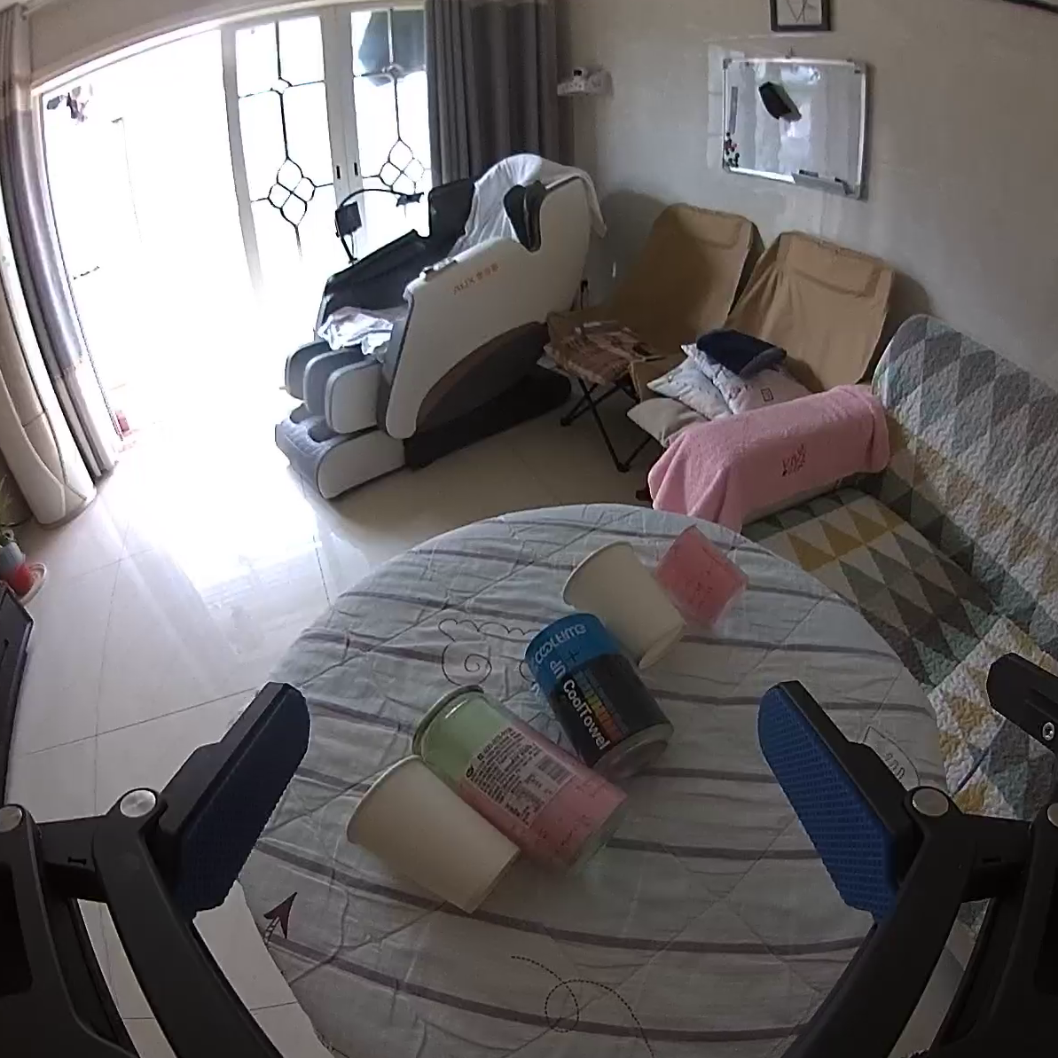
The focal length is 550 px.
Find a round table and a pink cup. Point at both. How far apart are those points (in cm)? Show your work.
Round table: at (718, 966), depth: about 24.1 cm
Pink cup: at (699, 577), depth: about 44.3 cm
Offset across the image: about 23.0 cm
Depth offset = 44.3 - 24.1 = 20.2 cm
Distance = sqrt(offset across the image^2 + depth offset^2) = sqrt(23.0^2 + 20.2^2) = 30.6 cm
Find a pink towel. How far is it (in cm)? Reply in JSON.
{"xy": [771, 456], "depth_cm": 100.3}
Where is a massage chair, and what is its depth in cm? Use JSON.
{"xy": [444, 336], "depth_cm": 169.6}
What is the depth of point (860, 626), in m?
0.450
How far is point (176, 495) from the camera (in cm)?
194.2
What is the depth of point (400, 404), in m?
1.739
